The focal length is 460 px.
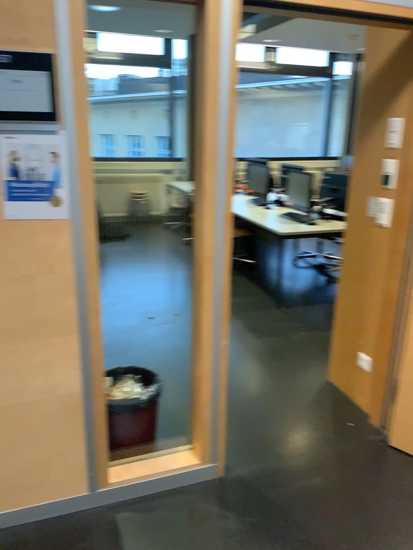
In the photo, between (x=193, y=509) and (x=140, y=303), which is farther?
(x=140, y=303)

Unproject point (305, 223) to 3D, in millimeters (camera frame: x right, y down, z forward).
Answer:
(960, -439, 4406)

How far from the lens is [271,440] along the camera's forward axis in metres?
2.41

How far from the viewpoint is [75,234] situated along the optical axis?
5.37 feet

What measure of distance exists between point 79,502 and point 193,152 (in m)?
1.53

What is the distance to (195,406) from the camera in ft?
6.76

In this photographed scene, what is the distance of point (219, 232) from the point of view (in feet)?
5.99

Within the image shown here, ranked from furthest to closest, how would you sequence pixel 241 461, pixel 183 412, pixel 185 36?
pixel 183 412
pixel 241 461
pixel 185 36

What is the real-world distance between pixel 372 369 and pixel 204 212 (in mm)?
1391

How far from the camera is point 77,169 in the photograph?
158cm

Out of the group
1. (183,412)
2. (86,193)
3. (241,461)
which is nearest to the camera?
(86,193)

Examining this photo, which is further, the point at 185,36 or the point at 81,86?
the point at 185,36

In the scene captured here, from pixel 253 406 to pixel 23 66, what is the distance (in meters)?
2.13

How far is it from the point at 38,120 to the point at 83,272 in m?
0.54

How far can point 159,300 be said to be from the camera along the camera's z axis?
169 inches

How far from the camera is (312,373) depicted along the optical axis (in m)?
3.10

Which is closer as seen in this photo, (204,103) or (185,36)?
(204,103)

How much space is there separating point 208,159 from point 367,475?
1653 mm

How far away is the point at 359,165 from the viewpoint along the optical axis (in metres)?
2.54

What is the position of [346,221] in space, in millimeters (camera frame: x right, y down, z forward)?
(827, -281, 2693)

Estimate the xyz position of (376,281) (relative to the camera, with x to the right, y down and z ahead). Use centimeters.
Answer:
(91, 7, 243)

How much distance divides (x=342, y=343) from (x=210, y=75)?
1.83 m

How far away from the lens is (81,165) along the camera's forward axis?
1.58 metres
